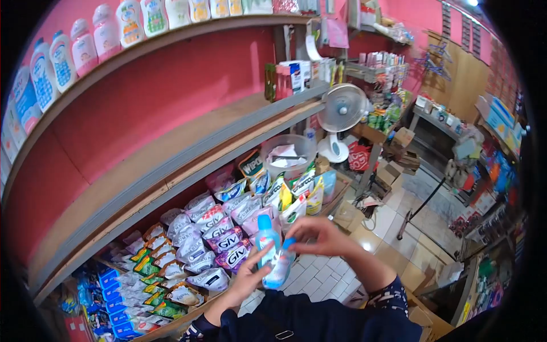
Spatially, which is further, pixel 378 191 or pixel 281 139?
pixel 378 191

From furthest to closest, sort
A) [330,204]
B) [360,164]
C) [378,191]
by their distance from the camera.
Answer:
[378,191]
[360,164]
[330,204]

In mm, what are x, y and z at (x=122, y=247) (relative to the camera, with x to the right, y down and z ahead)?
(-629, 334, 512)

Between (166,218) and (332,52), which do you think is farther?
(332,52)

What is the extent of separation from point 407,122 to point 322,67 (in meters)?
1.823

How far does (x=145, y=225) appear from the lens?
576 millimetres

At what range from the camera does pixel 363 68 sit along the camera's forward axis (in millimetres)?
929

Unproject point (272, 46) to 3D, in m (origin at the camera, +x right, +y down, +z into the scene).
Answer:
(0.031, -0.613, 0.704)

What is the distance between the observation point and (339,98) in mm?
951

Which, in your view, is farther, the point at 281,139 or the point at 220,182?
the point at 281,139

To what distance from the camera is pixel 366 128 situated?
3.780 ft

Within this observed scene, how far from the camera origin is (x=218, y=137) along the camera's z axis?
43.2 centimetres

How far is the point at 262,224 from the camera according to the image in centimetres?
35.9

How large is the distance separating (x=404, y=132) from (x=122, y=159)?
2574mm

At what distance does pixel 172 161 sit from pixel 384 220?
1.810 metres

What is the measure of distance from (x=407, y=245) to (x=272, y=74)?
1871 mm

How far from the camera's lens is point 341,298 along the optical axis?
3.334 ft

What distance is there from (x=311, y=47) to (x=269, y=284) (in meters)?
0.813

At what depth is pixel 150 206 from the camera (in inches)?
15.30

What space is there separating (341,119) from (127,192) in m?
1.217

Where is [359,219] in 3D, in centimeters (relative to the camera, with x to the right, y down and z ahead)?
(87.0, 45.8, 143.1)

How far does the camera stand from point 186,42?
454 mm

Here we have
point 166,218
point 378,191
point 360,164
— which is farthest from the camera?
point 378,191
